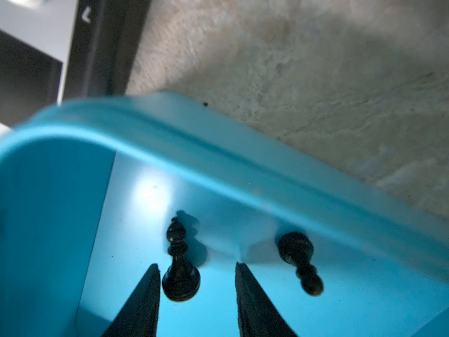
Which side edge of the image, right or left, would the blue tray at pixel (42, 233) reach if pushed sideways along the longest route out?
right
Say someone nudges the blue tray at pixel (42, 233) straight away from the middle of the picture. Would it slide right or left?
left
